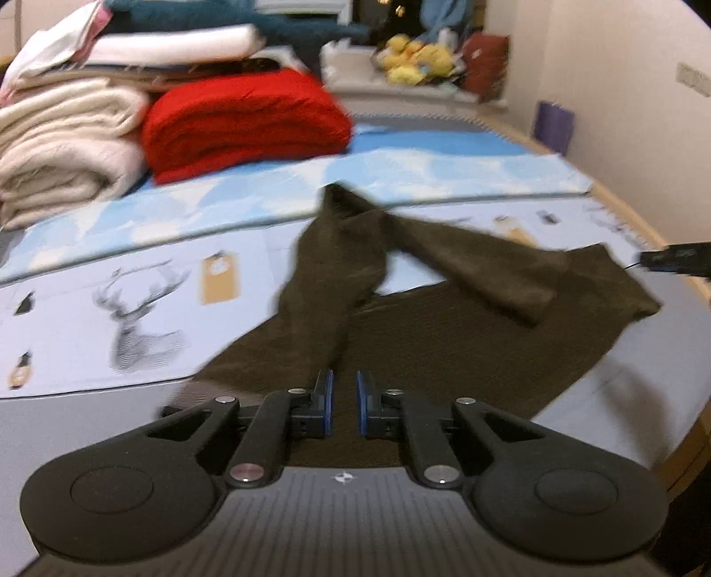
<question>Which is at a greater distance from the camera, the red blanket at pixel (244, 122) or the bed at pixel (89, 412)?</question>
<answer>The red blanket.</answer>
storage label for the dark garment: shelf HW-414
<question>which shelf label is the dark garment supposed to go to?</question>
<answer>shelf HW-414</answer>
<question>Estimate how far from the lens the spot at pixel (582, 430) is.</question>
<answer>340 mm.</answer>
<question>What's the distance from my viewpoint to the dark brown pants at pixel (444, 337)?</question>
<answer>432 mm.</answer>
<question>I'd like the distance from the camera to the spot at pixel (438, 375).</question>
<answer>381 mm.</answer>
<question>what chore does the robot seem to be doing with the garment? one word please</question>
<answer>folding</answer>
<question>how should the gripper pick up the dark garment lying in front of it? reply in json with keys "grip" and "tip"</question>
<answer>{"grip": "pinch an edge of the fabric", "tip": "lift slowly so it doesn't bunch up or drag the sheet along"}</answer>
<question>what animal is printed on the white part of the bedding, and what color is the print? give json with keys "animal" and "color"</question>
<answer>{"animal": "deer", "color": "grey"}</answer>
